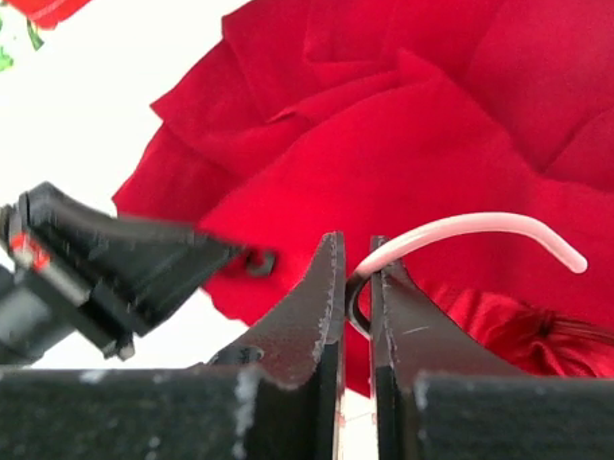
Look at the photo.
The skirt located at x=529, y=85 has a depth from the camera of 354 millimetres.
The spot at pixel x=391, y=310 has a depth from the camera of 97 millimetres.
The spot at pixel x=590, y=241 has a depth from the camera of 290 millimetres.
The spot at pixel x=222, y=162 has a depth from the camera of 427 millimetres.
